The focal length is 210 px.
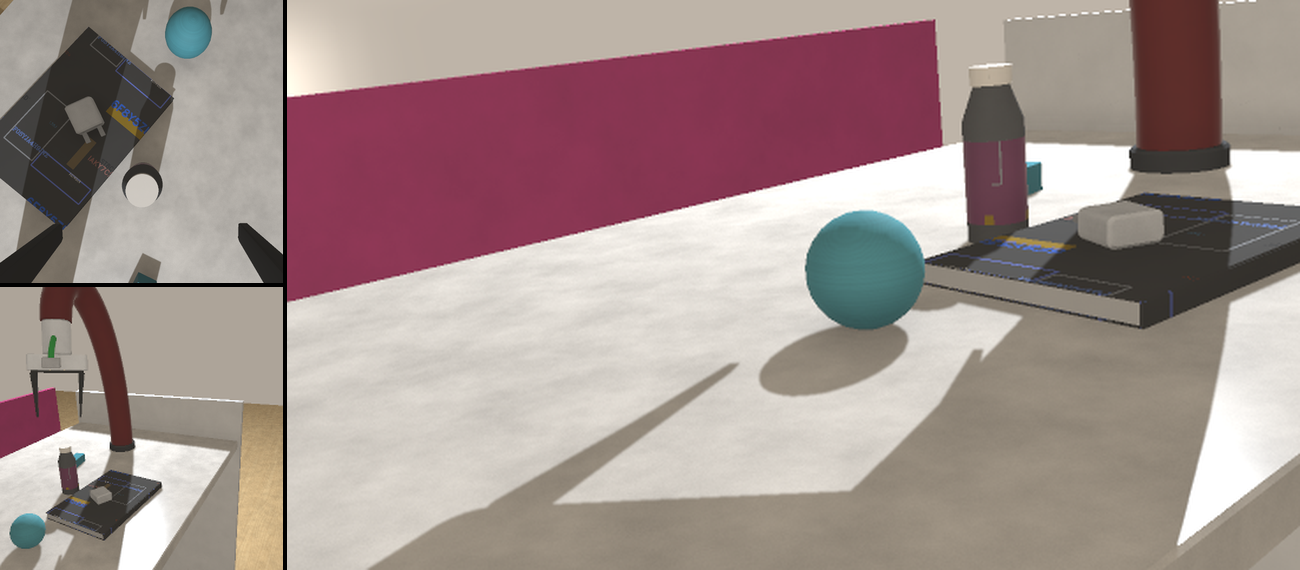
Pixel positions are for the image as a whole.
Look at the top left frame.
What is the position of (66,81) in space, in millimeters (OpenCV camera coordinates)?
(-108, -87, 315)

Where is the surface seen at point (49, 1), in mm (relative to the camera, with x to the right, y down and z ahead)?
(-142, -216, 340)

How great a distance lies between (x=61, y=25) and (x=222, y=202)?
36.8 centimetres

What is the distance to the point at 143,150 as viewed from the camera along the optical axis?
12.65 inches

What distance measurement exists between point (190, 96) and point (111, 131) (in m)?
0.13

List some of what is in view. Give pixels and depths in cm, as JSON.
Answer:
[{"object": "bottle", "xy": [142, 185], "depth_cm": 19.3}, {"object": "book", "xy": [50, 139], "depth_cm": 30.9}, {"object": "charger", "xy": [85, 117], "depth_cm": 28.9}, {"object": "ball", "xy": [188, 32], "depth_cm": 26.9}]

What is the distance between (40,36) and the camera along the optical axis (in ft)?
1.10

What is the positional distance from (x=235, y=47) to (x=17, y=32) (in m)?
0.34

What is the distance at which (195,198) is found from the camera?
12.40 inches

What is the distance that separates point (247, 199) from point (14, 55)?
1.369 ft

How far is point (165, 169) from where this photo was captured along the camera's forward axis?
31.9 cm

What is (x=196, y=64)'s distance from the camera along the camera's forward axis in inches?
12.99

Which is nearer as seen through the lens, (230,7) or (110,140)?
(110,140)

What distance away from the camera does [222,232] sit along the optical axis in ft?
1.02

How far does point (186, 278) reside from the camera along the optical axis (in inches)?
12.08

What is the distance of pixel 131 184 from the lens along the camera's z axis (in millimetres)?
193

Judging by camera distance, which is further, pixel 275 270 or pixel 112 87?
pixel 112 87

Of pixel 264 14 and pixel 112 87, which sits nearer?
pixel 112 87
